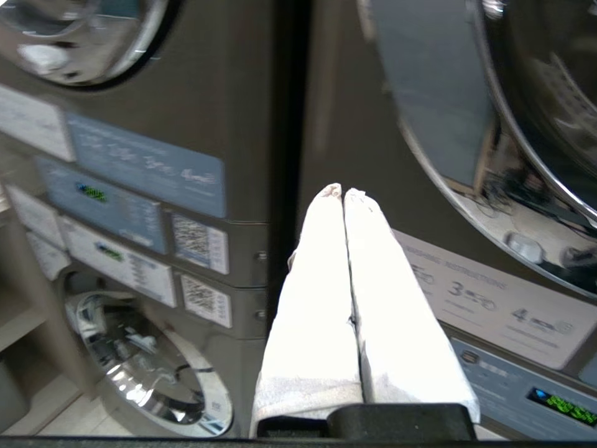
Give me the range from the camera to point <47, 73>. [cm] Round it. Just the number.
56
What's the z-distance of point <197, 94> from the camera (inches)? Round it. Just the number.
19
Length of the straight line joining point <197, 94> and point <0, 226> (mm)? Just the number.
825
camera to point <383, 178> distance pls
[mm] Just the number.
401
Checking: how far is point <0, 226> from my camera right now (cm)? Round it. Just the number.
100
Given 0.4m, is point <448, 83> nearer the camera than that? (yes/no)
Yes
